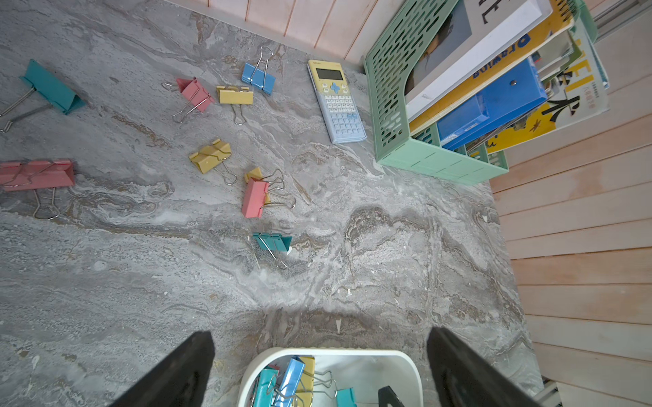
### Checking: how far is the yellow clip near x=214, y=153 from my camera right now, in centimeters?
About 30.8 cm

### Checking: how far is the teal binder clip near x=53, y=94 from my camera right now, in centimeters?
About 25.9 cm

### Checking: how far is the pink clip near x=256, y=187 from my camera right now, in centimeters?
About 30.9 cm

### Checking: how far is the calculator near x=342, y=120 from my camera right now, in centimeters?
About 43.3 cm

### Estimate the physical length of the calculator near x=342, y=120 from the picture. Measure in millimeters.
About 163 mm

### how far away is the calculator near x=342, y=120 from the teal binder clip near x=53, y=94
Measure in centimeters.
About 38.8 cm

